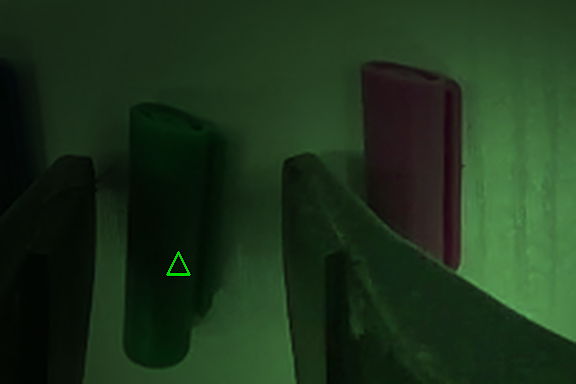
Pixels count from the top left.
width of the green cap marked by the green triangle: 0.015 m
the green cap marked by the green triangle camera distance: 0.150 m
